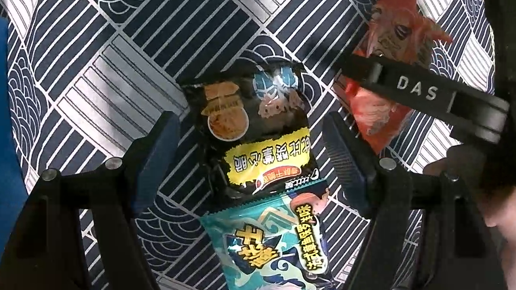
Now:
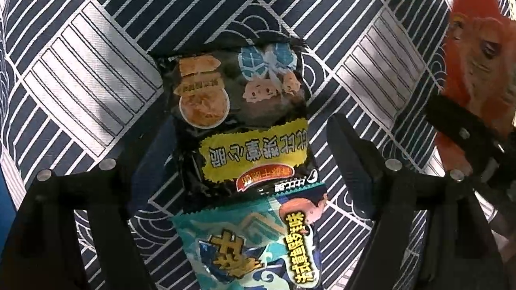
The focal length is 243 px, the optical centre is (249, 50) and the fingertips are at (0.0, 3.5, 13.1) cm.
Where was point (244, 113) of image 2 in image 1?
[260, 126]
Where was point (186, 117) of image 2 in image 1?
[214, 133]
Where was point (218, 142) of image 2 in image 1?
[240, 151]
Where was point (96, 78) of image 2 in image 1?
[128, 102]
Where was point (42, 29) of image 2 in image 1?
[73, 59]
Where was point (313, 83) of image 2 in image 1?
[312, 98]
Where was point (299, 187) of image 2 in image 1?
[305, 184]
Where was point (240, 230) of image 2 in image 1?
[259, 223]
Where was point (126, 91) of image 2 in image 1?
[157, 112]
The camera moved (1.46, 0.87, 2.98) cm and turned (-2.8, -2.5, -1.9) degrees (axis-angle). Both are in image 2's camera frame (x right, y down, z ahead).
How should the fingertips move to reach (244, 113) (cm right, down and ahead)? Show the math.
Same point in image 1: (260, 126)
Lens distortion: small
Corrected for the turn = (260, 126) rotated by (2.8, 2.5, 1.9) degrees = (268, 114)
Parallax in x = 268 − 244 = 24 px
Pixels from centre = 268 − 249 = 19 px
Depth = (focal length × move right − pixels from centre × move ahead) / parallax = (243 × 1.46 − 19 × 2.98) / 24 = (354.78 − 56.62) / 24 = 298.16 / 24 = 12.4 cm
Right of the camera = (x − centre x) × depth / focal length = (244 − 249) × 12.4 / 243 = -0.3 cm
Down from the camera = (y − centre y) × depth / focal length = (113 − 50) × 12.4 / 243 = 3.2 cm
From the fingertips = (right, down, depth) − fingertips = (-0.3, 3.2, 12.4) − (0.0, 3.5, 13.1) = (-0.3, -0.3, -0.7) cm
Would the fingertips close on that exact spot? yes
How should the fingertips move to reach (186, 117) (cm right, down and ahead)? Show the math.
Same point in image 1: (214, 133)
Lens distortion: small
Corrected for the turn = (214, 133) rotated by (2.8, 2.5, 1.9) degrees = (223, 119)
Parallax in x = 223 − 186 = 37 px
Pixels from centre = 223 − 249 = -26 px
Depth = (focal length × move right − pixels from centre × move ahead) / parallax = (243 × 1.46 − (-26) × 2.98) / 37 = (354.78 − (-77.48)) / 37 = 432.26 / 37 = 11.7 cm
Right of the camera ≈ -3.2 cm
Down from the camera ≈ 3.4 cm
From the fingertips = (right, down, depth) − fingertips = (-3.2, 3.4, 11.7) − (0.0, 3.5, 13.1) = (-3.2, -0.1, -1.4) cm
Would the fingertips close on that exact spot? maybe
